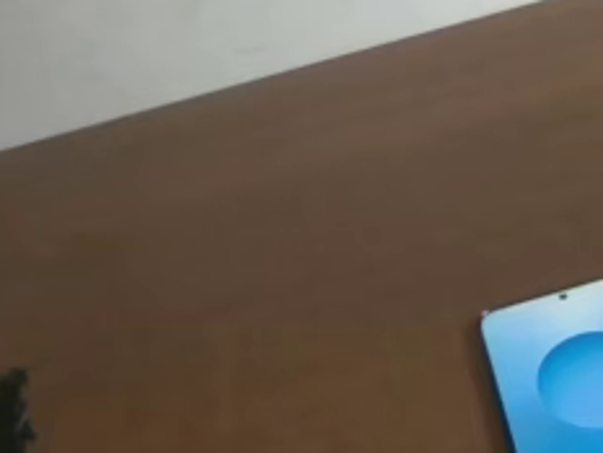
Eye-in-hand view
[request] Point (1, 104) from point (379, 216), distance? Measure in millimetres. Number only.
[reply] 350
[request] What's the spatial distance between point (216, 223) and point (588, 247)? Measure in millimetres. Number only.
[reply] 213
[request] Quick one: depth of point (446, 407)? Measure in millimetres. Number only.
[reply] 327
